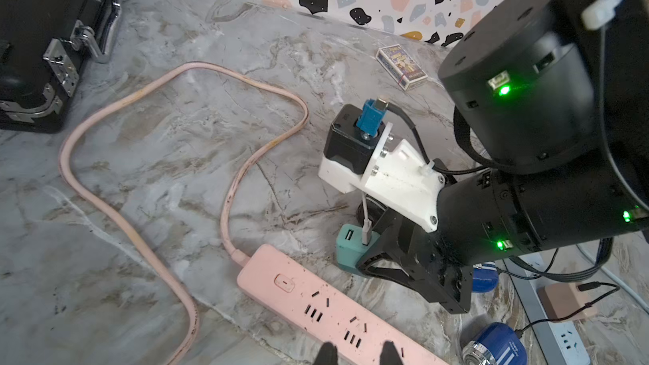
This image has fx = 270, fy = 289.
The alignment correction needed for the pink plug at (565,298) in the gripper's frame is 242 mm to the right and 148 mm down.
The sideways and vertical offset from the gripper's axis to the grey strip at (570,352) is 254 mm to the right and 207 mm down.
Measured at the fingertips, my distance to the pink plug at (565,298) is 332 mm.
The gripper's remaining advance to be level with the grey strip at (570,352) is 149 mm.
